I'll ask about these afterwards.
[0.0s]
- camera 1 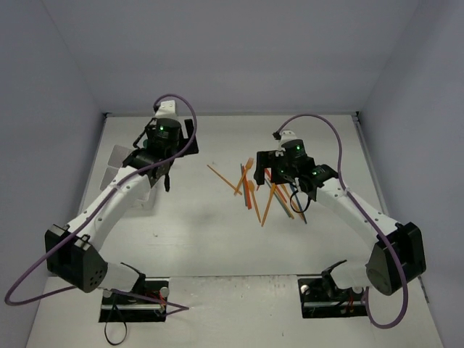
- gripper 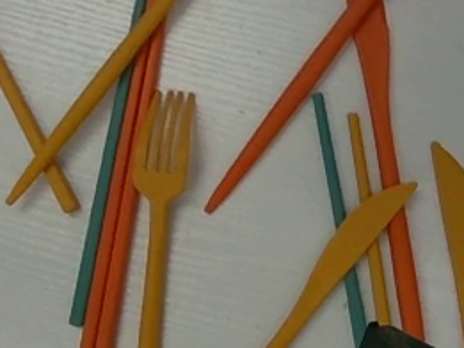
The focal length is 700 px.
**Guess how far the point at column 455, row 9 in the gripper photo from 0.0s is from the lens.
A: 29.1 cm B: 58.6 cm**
A

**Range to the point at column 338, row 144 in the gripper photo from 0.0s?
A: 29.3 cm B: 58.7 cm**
A

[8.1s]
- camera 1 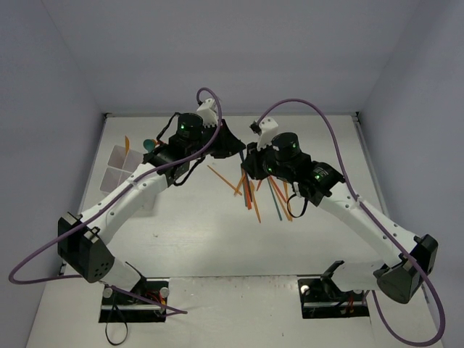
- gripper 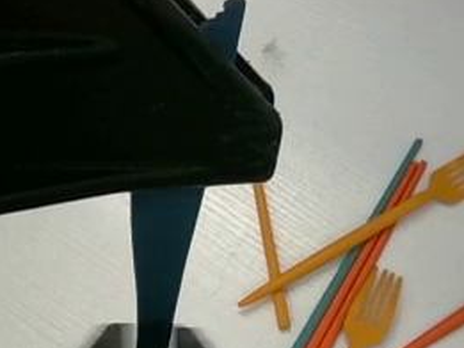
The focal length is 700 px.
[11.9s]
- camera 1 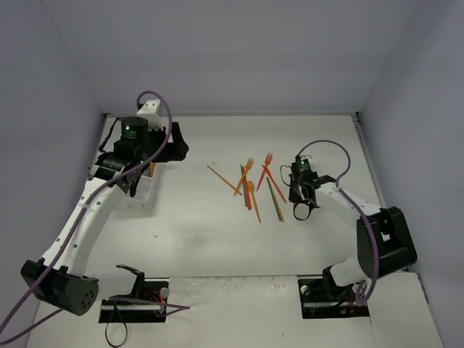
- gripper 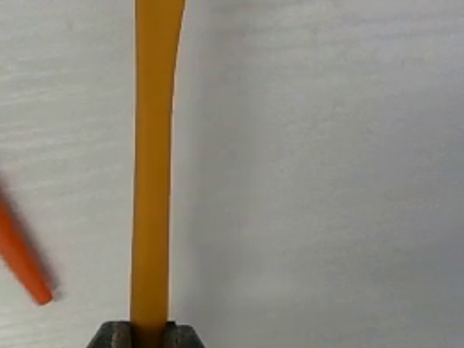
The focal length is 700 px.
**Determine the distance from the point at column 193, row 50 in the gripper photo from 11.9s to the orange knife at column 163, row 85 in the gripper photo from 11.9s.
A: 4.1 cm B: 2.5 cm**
B

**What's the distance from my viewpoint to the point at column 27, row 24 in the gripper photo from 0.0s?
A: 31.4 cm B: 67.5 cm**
A

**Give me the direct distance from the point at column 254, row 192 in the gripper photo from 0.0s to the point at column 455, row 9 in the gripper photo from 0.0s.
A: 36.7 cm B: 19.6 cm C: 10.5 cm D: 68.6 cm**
C

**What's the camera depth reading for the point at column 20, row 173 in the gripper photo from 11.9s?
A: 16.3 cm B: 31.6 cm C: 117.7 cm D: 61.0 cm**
A

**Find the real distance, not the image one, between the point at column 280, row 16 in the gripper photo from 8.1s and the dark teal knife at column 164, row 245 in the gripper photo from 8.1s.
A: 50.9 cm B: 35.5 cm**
B

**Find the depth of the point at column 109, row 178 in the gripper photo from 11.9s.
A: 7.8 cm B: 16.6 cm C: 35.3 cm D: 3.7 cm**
B

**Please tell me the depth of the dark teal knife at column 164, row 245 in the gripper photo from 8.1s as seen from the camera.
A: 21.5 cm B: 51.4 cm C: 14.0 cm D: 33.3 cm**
C

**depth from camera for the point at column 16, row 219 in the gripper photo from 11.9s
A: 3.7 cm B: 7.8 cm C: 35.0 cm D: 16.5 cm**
D

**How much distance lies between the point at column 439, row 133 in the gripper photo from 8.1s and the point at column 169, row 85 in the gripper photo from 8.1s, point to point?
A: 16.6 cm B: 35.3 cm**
B

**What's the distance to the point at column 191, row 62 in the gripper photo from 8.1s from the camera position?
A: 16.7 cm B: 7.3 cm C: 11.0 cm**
C

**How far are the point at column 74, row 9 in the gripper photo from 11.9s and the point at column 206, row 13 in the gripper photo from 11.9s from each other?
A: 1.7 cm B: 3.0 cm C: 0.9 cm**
B

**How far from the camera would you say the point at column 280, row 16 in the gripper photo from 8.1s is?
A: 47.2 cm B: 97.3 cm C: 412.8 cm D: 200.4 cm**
A

